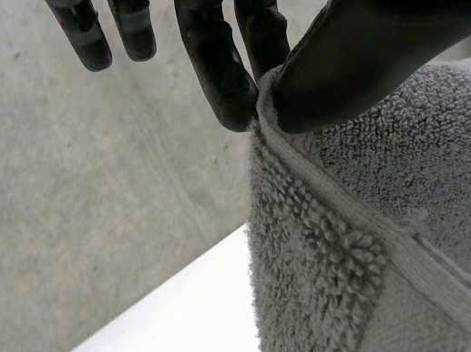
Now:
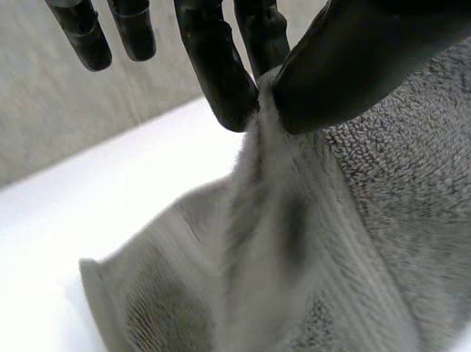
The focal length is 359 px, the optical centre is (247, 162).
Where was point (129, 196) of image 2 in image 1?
[210, 334]
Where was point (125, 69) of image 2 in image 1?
[192, 200]
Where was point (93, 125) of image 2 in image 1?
[171, 255]
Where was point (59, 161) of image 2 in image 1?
[145, 294]
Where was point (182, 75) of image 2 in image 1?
[243, 194]
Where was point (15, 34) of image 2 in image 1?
[103, 192]
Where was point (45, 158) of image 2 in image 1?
[133, 293]
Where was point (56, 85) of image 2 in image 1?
[137, 227]
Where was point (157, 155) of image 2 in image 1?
[230, 283]
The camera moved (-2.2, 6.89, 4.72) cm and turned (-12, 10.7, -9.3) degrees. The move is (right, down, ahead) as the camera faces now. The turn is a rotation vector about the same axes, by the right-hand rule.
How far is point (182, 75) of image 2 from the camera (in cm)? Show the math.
Same point in image 1: (243, 194)
Lens distortion: small
Corrected for the turn = (243, 194) rotated by (12, -10.7, 9.3) degrees = (176, 112)
Parallax in y = 112 - 75 = 37 px
Pixels from centre = 112 - 162 = -50 px
Depth = (focal length * move down - pixels from centre * move ahead) / parallax = (359 * 6.89 - (-50) * 4.72) / 37 = (2473.51 - (-236)) / 37 = 2709.51 / 37 = 73.2 cm
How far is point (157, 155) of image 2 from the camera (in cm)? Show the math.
Same point in image 1: (230, 283)
Lens distortion: small
Corrected for the turn = (230, 283) rotated by (12, -10.7, 9.3) degrees = (151, 197)
Parallax in y = 197 - 155 = 42 px
Pixels from centre = 197 - 162 = 35 px
Depth = (focal length * move down - pixels from centre * move ahead) / parallax = (359 * 6.89 - 35 * 4.72) / 42 = (2473.51 - 165.2) / 42 = 2308.31 / 42 = 55.0 cm
